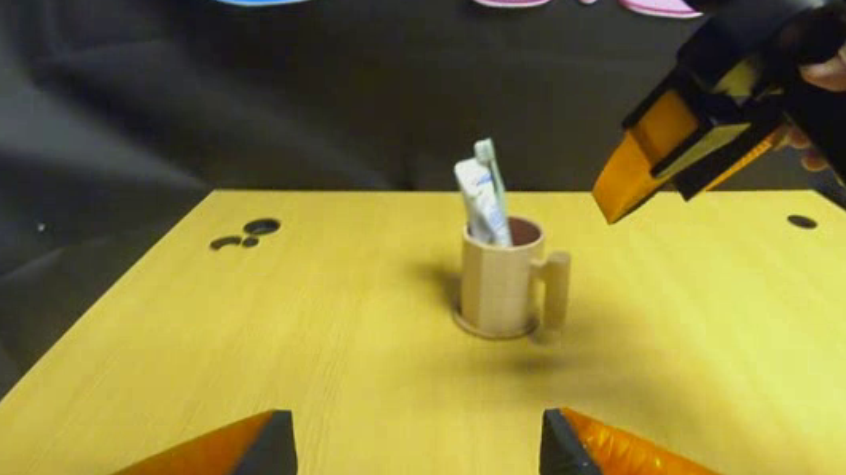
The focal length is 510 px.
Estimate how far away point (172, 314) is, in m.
0.481
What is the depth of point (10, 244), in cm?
60.5
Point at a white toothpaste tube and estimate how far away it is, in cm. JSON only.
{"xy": [478, 188], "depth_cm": 43.3}
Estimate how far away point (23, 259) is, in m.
0.626
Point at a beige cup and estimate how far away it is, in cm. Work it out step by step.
Position in the image: (499, 268)
Endpoints: (461, 273), (568, 284)
Size in pixels = √((568 − 461)² + (284 − 273)²) = 108 px
Actual size ≈ 9.5 cm
Distance = focal length × actual size ÷ size in pixels = 510 × 9.5 ÷ 108 = 44.9 cm
